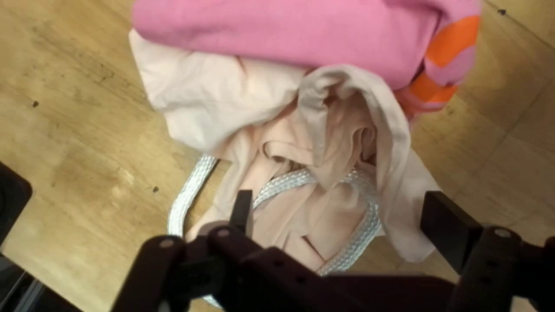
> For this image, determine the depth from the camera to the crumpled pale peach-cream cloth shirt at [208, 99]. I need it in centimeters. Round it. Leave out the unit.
21
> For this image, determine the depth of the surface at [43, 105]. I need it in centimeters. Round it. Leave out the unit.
30
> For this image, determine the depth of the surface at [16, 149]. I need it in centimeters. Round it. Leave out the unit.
31
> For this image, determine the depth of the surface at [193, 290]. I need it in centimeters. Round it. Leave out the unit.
11
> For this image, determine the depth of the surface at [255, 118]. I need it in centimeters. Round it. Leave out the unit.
20
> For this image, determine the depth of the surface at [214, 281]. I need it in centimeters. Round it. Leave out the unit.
12
